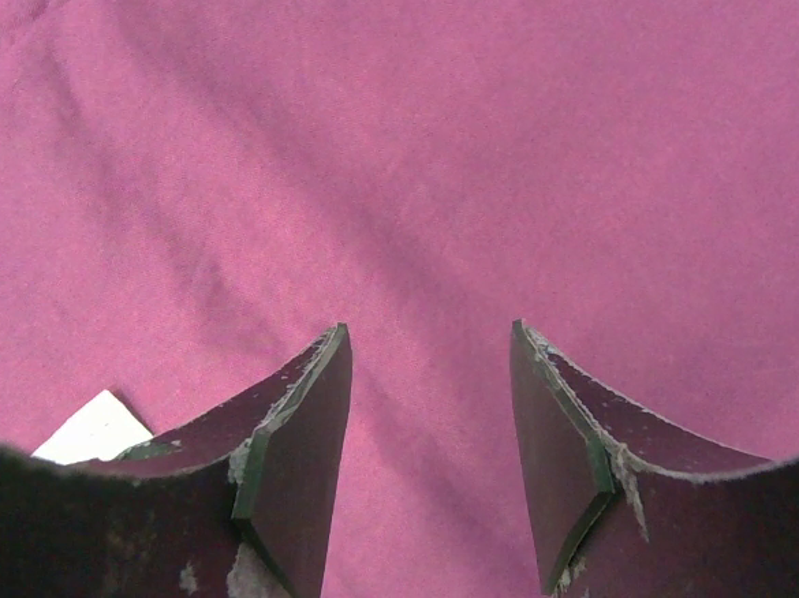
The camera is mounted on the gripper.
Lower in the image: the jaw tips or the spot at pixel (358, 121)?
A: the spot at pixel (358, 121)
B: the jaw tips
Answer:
B
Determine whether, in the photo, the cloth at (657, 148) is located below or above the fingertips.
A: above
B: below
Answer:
A
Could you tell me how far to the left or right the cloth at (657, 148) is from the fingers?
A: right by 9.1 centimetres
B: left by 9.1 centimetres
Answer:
A
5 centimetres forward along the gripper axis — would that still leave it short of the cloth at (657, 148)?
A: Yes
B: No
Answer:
A
